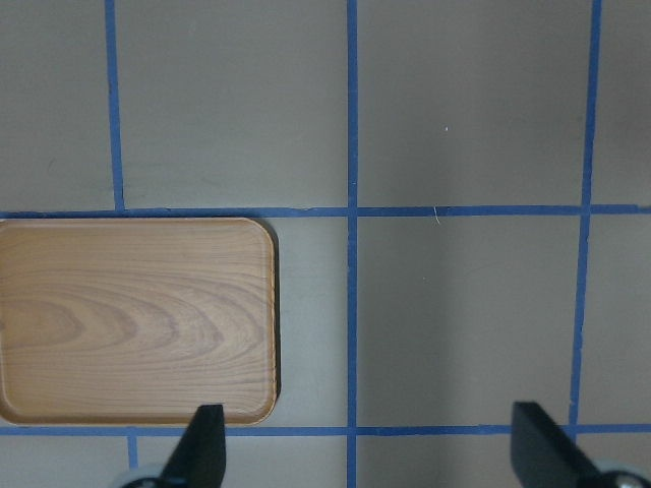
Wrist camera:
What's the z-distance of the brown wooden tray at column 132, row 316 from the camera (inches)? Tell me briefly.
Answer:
The depth is 19.8 inches.
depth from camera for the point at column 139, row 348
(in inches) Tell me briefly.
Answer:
Maybe 19.9 inches.
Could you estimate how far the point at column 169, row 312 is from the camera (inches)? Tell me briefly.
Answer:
19.7 inches.
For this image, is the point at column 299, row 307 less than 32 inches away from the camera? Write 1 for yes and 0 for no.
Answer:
1
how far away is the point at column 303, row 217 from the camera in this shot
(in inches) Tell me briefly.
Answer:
Roughly 19.4 inches from the viewpoint.
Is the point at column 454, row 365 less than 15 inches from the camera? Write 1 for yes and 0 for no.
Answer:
0
